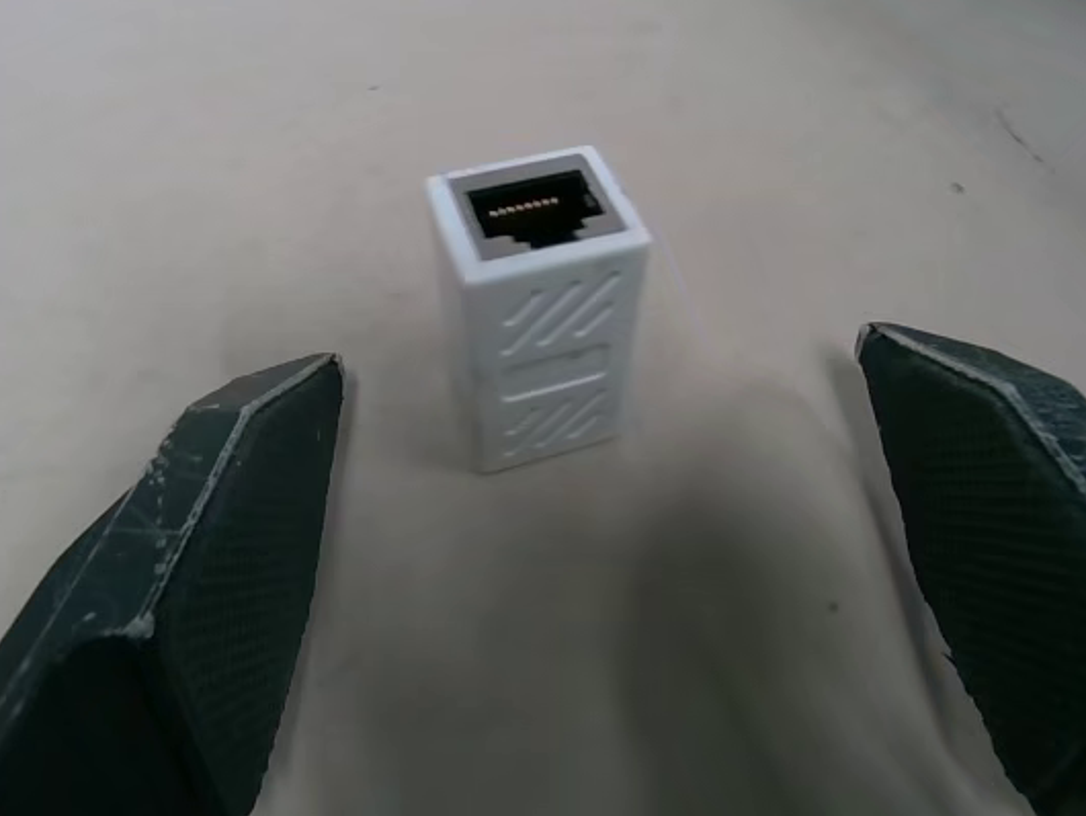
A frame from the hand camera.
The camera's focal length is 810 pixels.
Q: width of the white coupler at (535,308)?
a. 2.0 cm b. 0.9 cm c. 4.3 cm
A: a
